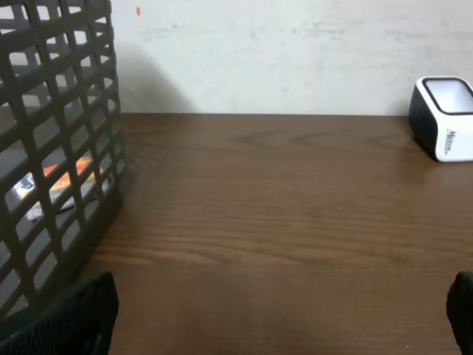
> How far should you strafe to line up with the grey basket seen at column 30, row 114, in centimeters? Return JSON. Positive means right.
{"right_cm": -15.1}
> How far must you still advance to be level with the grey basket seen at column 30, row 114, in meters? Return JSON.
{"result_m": 0.128}
